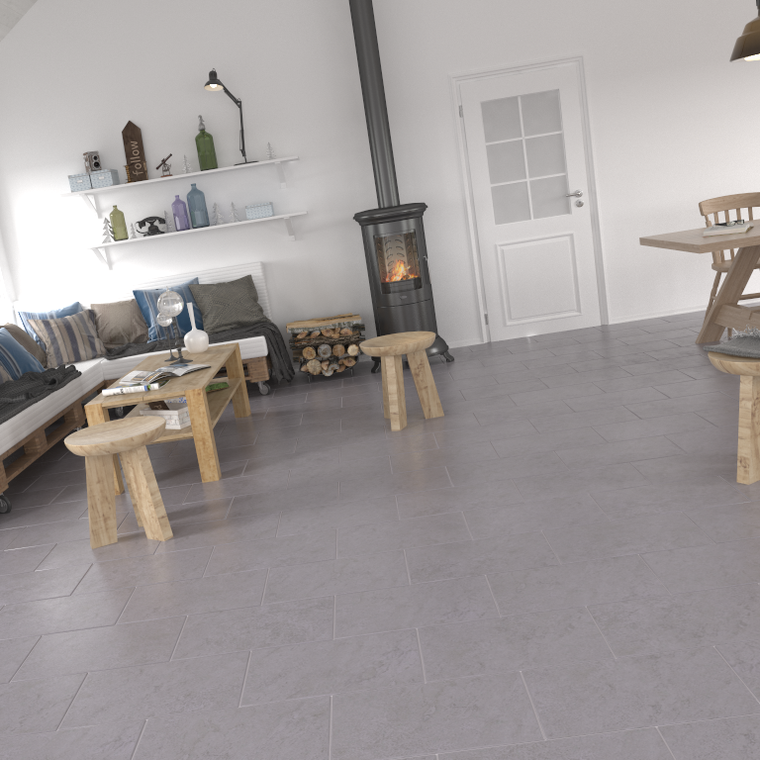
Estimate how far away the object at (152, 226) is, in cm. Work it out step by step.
Edge pixels: (135, 228), (166, 223)
True size ≈ 23.9 cm
Size in the image = √((166 − 135)² + (228 − 223)²) = 31 px
Focal length ≈ 880 px
Distance from the camera = focal length × true size / size in the image = 880 × 23.9 / 31 = 678.5 cm
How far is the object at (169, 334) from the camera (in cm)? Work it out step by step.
Edge pixels: (159, 310), (175, 363)
True size ≈ 34.3 cm
Size in the image = √((175 − 159)² + (363 − 310)²) = 55 px
Distance from the camera = focal length × true size / size in the image = 880 × 34.3 / 55 = 548.8 cm
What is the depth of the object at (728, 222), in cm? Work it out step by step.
Edge pixels: (714, 226), (745, 220)
True size ≈ 18.2 cm
Size in the image = √((745 − 714)² + (226 − 220)²) = 32 px
Distance from the camera = focal length × true size / size in the image = 880 × 18.2 / 32 = 500.5 cm
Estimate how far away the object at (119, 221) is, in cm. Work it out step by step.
Edge pixels: (114, 205), (122, 240)
True size ≈ 27.6 cm
Size in the image = √((122 − 114)² + (240 − 205)²) = 36 px
Distance from the camera = focal length × true size / size in the image = 880 × 27.6 / 36 = 674.7 cm
